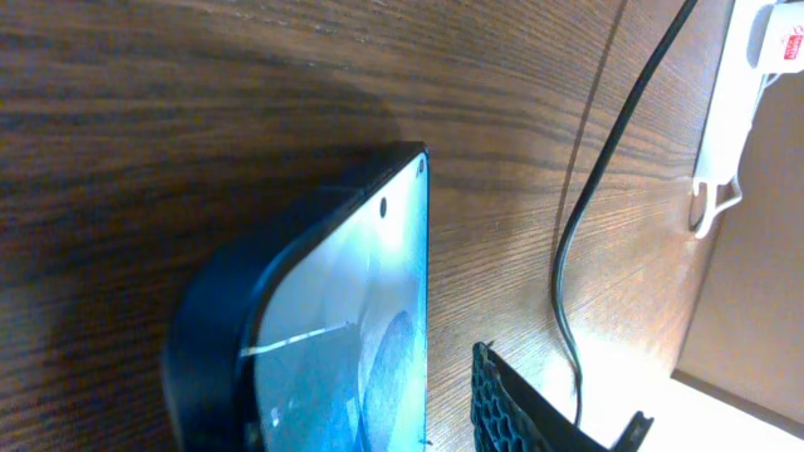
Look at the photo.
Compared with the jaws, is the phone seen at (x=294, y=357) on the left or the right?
left
